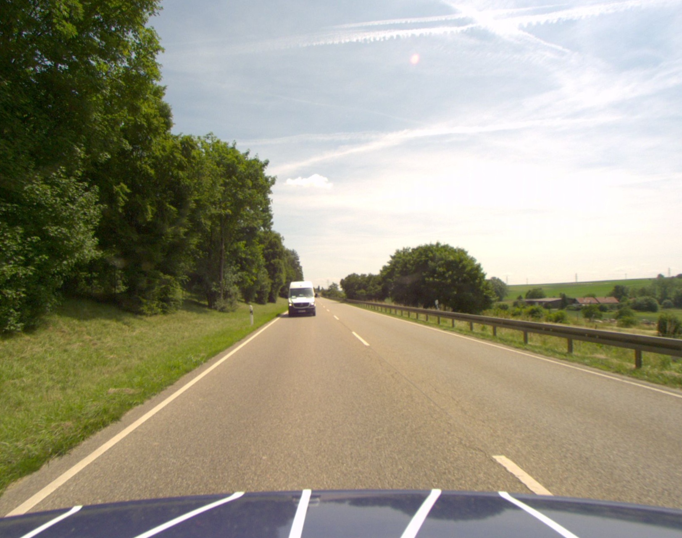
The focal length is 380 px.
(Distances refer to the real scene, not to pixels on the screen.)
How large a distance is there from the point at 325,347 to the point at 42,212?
9.72 m

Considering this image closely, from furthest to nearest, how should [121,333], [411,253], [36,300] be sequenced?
[411,253] > [121,333] > [36,300]

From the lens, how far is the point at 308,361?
368 inches

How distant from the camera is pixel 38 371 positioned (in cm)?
832

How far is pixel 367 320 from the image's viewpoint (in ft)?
77.0

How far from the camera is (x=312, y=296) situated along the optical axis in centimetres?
3017

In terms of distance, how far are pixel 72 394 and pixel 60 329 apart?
306 inches

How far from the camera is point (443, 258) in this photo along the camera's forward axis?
4976 cm

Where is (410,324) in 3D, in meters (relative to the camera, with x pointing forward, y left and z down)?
(21.57, -3.83, 3.13)

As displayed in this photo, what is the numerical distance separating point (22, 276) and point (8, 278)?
95cm

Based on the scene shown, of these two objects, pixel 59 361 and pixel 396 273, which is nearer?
pixel 59 361

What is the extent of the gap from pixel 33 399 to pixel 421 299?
173ft

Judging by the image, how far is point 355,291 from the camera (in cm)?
7108

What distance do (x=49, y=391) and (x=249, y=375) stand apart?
13.2 ft

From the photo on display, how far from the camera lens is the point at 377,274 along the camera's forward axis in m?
73.9

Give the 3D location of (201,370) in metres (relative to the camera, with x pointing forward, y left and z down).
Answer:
(8.46, 3.24, 2.36)

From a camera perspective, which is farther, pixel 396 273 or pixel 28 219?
pixel 396 273

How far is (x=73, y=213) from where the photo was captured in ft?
39.1

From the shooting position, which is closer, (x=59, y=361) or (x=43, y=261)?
(x=59, y=361)

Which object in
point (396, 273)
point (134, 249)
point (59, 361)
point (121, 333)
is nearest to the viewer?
point (59, 361)

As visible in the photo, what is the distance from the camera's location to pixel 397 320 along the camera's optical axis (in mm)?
24169

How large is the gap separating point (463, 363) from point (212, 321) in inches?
750

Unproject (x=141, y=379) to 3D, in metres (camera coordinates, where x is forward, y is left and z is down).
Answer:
(7.19, 3.99, 2.22)
